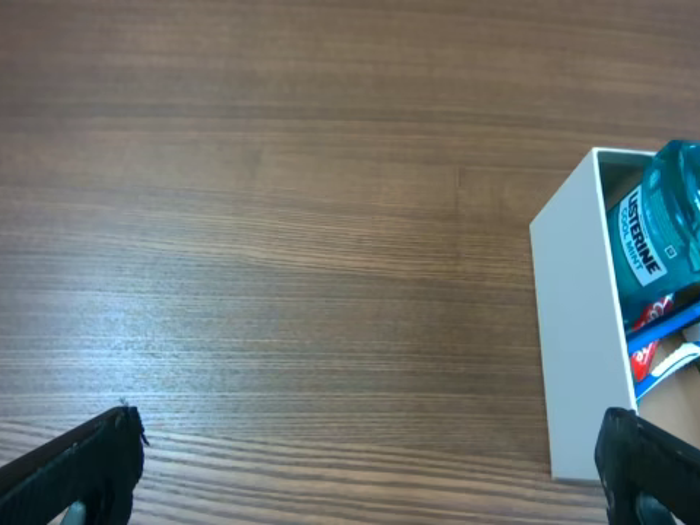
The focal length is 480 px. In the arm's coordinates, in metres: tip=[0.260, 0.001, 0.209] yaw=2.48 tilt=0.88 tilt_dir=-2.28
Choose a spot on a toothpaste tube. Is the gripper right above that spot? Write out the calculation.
Toothpaste tube: pixel (642, 358)
Spot straight below the gripper: (347, 461)
Error right in the picture ≈ 0.193 m
Error up in the picture ≈ 0.064 m
Picture right, in the arm's axes = (cos(yaw), sin(yaw)) = (cos(2.48), sin(2.48)) = (-0.789, 0.614)
Picture up, in the arm's axes = (-sin(yaw), cos(yaw)) = (-0.614, -0.789)
Move = error right × picture right + error up × picture up = 0.193 × (-0.789, 0.614) + 0.064 × (-0.614, -0.789) = (-0.192, 0.068) m
Target = tip + move = (0.260, 0.001) + (-0.192, 0.068) = (0.068, 0.069) m
Distance to move = √((-0.192)² + 0.068²) = 0.204 m
Lined up (within 0.02 m)? 0.204 ≥ 0.02, so no
